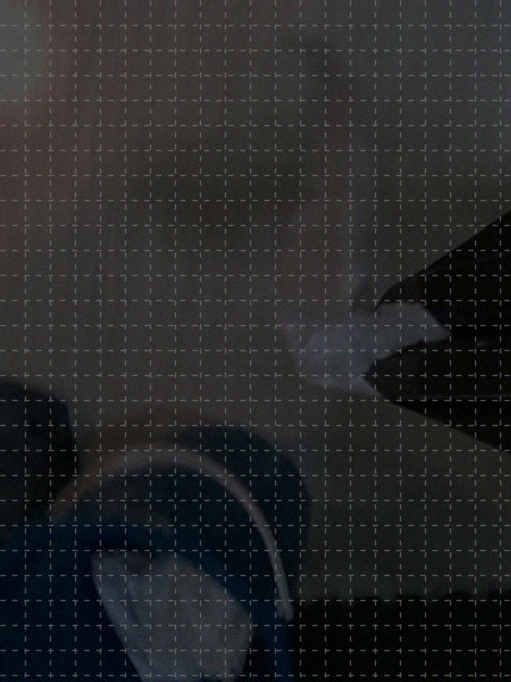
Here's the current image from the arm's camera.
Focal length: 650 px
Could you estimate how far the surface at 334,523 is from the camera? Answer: From the viewpoint of this photo, the surface at 334,523 is 839mm away.
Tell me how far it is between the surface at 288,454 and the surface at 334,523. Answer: Measured point to point, the surface at 288,454 and the surface at 334,523 are 116mm apart.
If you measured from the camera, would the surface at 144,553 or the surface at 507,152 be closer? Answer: Comparing how far the surface at 144,553 and the surface at 507,152 are from the camera, the nearer is the surface at 507,152.
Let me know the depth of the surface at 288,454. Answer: The camera depth at the surface at 288,454 is 823mm.
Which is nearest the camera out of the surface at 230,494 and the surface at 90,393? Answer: Of the surface at 230,494 and the surface at 90,393, the camera is closer to the surface at 230,494.
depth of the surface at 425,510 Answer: The camera sees the surface at 425,510 at a depth of 796mm.
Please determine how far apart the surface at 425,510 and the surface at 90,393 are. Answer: From the surface at 425,510 to the surface at 90,393 it is 472mm.
